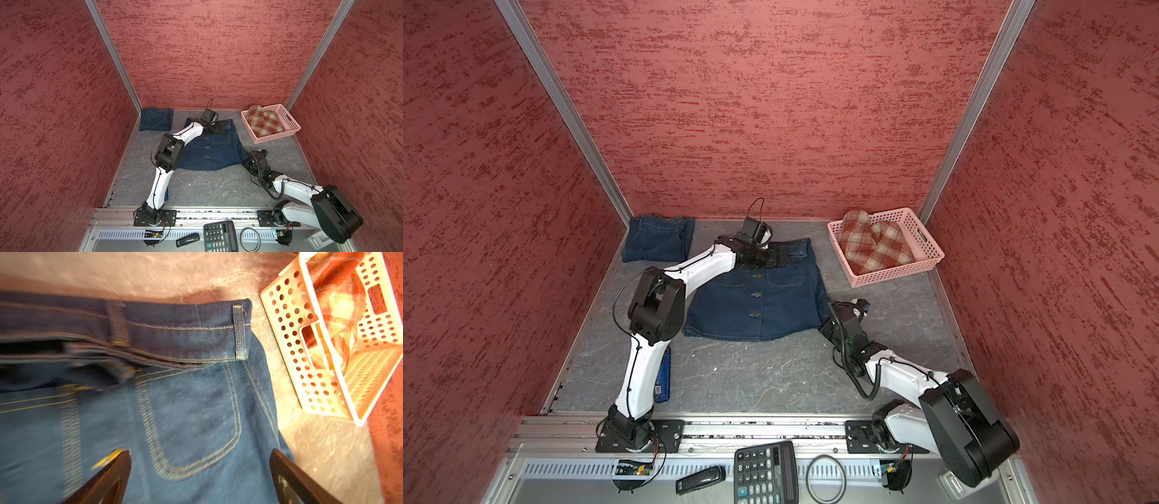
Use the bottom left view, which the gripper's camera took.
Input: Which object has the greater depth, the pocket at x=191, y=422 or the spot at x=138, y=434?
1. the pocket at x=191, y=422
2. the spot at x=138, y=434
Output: 1.
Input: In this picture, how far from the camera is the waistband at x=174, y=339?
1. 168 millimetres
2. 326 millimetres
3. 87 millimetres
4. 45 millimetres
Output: 1.
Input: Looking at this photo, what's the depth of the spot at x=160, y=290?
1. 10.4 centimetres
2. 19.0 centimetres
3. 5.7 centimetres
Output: 2.
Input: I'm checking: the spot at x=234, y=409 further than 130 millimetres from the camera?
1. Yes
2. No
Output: 1.
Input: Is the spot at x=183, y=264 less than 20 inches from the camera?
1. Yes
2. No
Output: 1.
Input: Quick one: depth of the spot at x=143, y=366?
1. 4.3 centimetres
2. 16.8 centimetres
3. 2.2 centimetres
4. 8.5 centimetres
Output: 2.
